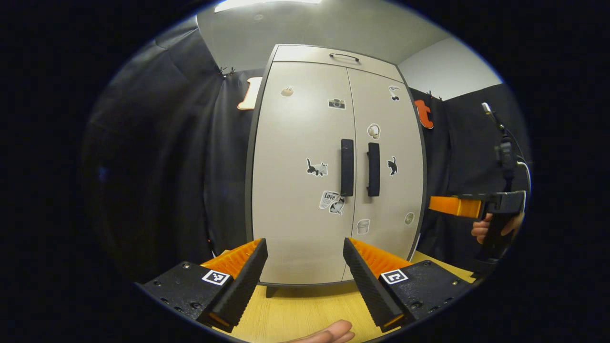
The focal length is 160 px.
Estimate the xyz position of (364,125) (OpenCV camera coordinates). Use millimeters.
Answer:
(158, -144, 362)

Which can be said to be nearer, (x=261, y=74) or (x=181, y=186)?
(x=181, y=186)

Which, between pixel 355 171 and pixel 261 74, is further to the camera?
pixel 261 74

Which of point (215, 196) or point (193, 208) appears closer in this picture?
point (193, 208)

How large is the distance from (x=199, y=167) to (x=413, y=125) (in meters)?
0.957

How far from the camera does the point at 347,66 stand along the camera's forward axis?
0.381 meters

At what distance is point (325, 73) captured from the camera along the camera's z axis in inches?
14.47

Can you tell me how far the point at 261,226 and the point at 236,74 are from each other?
1.073 meters

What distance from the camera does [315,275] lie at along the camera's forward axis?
33.6 cm

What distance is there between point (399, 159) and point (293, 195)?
30.5 centimetres

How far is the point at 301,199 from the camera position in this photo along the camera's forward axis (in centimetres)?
34.2

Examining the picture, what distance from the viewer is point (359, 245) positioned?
4.87 inches

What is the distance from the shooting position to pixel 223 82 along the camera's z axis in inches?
29.43

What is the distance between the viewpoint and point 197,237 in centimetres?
59.1

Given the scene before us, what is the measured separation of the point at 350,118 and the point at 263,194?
0.304 m

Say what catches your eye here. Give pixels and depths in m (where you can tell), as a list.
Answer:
- sticker (330, 198): 0.348 m
- cabinet (333, 55)

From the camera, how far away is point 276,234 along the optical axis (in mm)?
333

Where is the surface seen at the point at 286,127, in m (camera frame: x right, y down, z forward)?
(-0.043, -0.125, 0.344)
